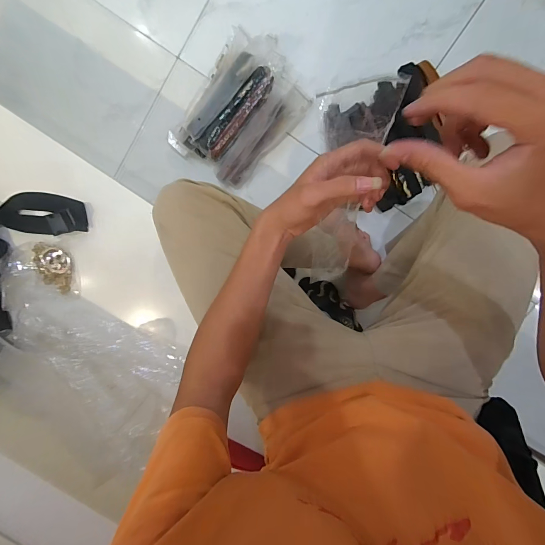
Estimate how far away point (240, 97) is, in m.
0.76
